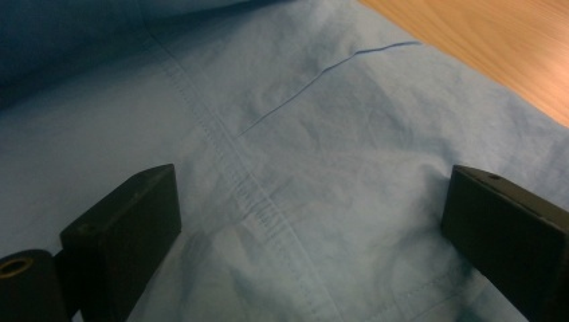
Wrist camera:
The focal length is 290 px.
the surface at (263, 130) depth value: 10 cm
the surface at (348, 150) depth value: 10 cm
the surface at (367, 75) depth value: 11 cm
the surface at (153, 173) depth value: 8 cm
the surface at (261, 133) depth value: 10 cm
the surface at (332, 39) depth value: 12 cm
